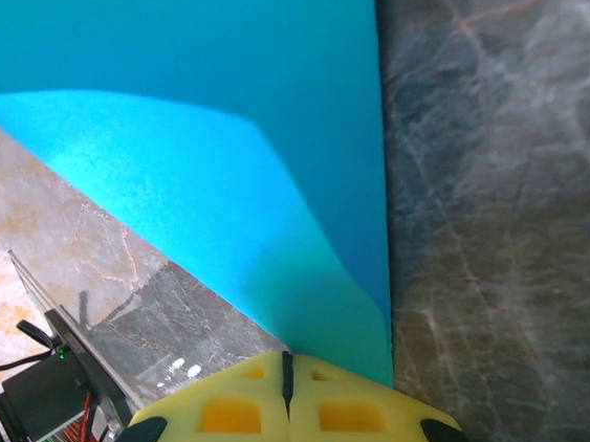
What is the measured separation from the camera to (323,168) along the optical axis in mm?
61

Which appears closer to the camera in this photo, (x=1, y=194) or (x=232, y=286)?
(x=232, y=286)

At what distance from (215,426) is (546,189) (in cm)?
6.4

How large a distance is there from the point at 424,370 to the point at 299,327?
2.9cm

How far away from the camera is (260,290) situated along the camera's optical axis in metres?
0.089

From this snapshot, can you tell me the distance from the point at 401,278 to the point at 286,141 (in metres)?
0.027

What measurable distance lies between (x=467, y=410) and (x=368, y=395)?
1.6cm

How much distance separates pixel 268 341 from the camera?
101mm

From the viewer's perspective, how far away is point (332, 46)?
0.051 metres

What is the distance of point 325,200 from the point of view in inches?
2.51

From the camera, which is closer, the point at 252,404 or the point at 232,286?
the point at 252,404

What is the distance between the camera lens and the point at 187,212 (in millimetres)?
95

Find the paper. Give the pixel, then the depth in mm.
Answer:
(218,96), 71 mm

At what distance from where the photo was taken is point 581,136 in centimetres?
3.8

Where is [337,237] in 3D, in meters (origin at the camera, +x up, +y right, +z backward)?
(-0.003, 0.007, -0.066)

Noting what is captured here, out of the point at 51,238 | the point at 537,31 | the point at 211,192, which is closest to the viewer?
the point at 537,31

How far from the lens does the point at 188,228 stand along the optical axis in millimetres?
98

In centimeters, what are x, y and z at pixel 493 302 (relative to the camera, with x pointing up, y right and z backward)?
(-1.0, 2.5, -5.1)
